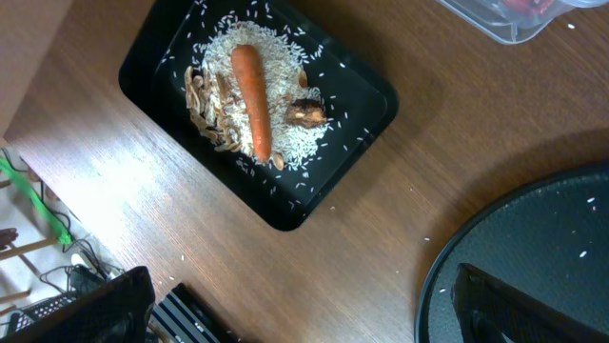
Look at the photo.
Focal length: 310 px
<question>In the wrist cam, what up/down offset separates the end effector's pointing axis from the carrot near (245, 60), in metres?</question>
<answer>0.036 m up.</answer>
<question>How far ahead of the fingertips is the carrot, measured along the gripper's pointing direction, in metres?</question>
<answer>0.266 m.</answer>
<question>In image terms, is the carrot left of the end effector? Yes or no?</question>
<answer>Yes.</answer>
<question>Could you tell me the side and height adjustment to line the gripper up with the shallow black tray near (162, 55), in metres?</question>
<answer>0.174 m to the left, 0.035 m up.</answer>
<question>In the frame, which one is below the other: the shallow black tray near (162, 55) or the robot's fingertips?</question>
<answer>The robot's fingertips.</answer>
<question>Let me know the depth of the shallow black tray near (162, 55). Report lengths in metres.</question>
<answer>0.372 m.</answer>
